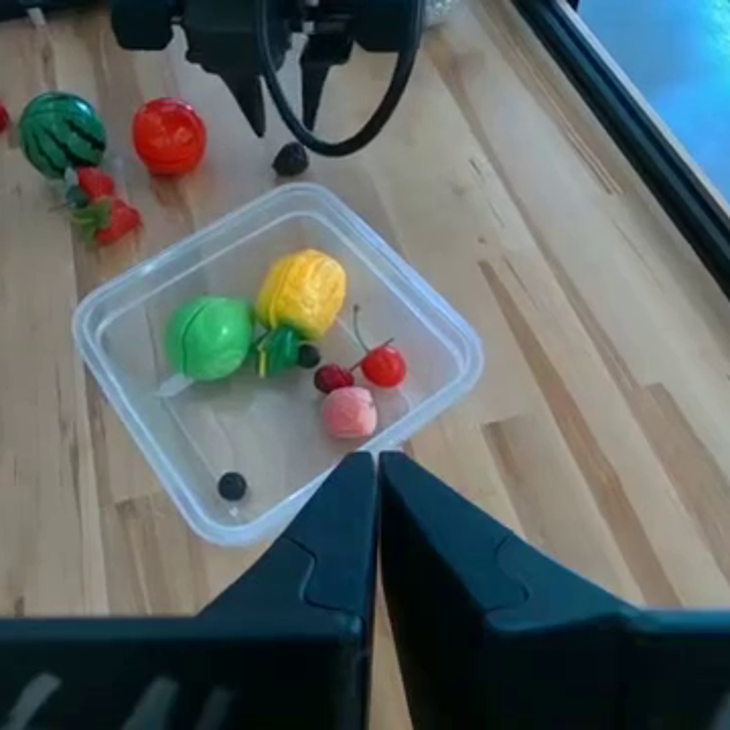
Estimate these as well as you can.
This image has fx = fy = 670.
A tight bounding box around the dark berry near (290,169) must grow to also include the green round fruit near (59,124). Which side edge has to be pushed outward, the left or right one?
(A) left
(B) right
-> A
If the yellow fruit near (303,286) is pushed straight away from the green round fruit near (59,124), which way does the yellow fruit near (303,286) slide in the image, left or right?
(A) left
(B) right
-> B
